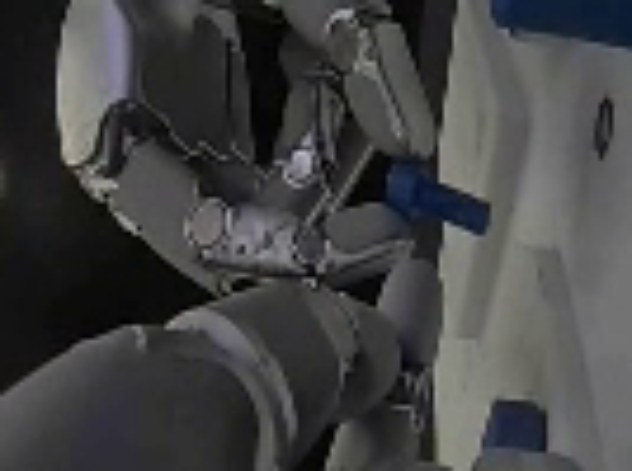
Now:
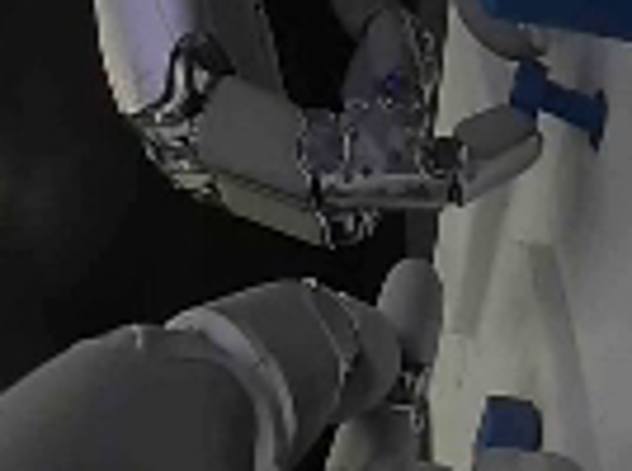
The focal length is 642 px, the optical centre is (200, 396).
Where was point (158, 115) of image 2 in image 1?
moved
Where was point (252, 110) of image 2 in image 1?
moved
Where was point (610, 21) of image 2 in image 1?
[617, 30]
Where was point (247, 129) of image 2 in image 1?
moved
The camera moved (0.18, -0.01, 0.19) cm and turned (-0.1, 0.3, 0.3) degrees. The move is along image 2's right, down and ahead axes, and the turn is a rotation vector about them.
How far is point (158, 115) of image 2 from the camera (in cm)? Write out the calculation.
Match in image 1: it moved, so can't triangulate
Estimated depth ≈ 17.3 cm
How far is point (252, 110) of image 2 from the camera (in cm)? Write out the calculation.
Match in image 1: it moved, so can't triangulate
Estimated depth ≈ 16.4 cm
